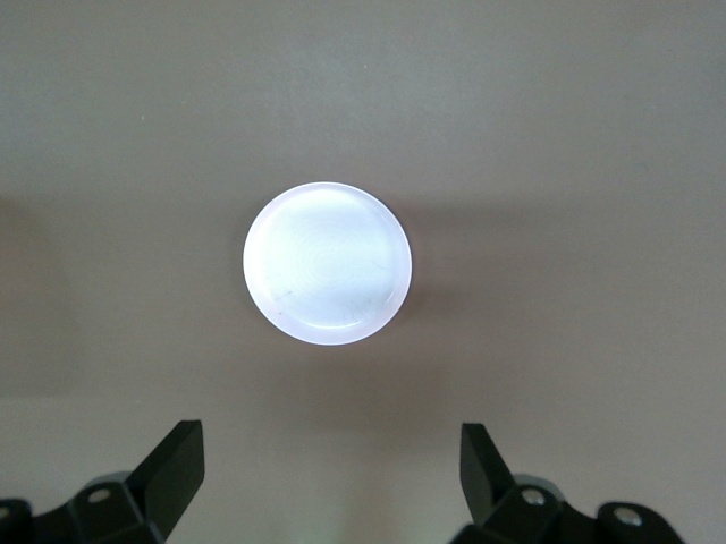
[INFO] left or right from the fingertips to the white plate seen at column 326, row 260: Left
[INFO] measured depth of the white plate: 50 cm
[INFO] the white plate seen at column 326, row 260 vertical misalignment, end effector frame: Up: 4 cm
